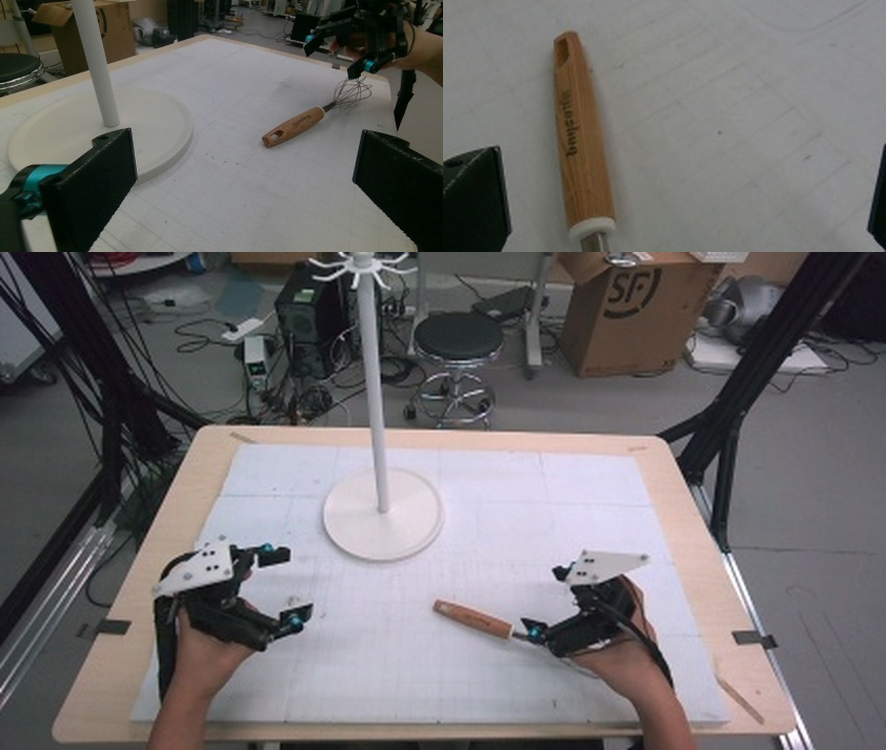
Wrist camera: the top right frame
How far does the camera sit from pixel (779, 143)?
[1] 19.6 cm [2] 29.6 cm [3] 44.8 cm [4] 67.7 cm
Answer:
1
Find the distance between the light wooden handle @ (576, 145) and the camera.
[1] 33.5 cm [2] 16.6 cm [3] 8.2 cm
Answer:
2
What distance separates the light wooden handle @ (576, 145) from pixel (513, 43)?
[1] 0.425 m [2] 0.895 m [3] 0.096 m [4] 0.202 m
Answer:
3
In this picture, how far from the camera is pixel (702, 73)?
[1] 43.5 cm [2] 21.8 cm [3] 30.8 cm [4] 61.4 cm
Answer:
2
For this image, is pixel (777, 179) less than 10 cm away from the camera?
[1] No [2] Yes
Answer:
1
